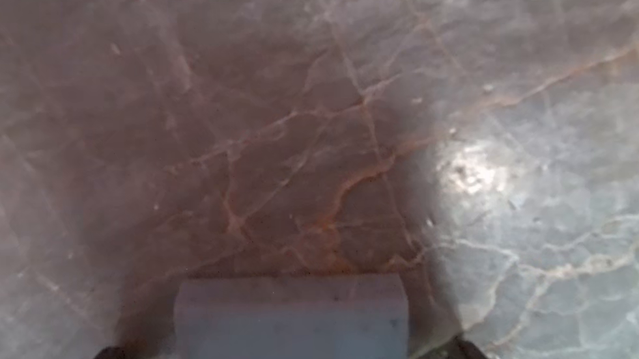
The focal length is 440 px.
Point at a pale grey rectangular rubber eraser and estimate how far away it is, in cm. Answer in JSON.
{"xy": [285, 345], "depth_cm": 8.4}
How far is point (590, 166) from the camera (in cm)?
8.4
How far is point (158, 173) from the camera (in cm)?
8.5
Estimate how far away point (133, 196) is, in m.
0.087
